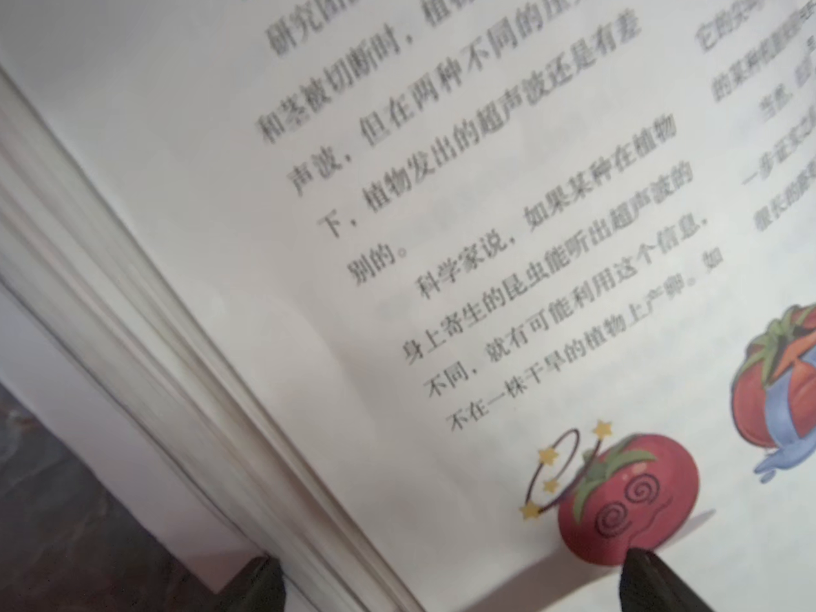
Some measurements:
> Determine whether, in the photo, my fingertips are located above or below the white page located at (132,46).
In the photo, the fingertips are below the white page located at (132,46).
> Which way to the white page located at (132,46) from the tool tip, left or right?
Horizontally, the white page located at (132,46) is offset from the gripper to the left.
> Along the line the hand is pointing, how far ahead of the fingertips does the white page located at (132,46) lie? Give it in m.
Along where the gripper points, the separation between its tips and the white page located at (132,46) is 0.014 m.
